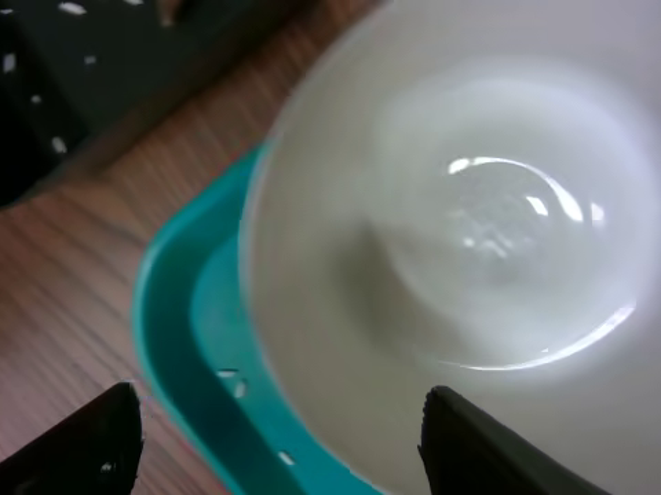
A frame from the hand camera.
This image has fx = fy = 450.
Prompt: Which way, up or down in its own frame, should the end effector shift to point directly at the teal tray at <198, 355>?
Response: down

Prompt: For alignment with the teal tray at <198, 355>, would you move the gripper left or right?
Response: left

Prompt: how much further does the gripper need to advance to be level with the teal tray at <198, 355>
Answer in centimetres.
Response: about 5.6 centimetres

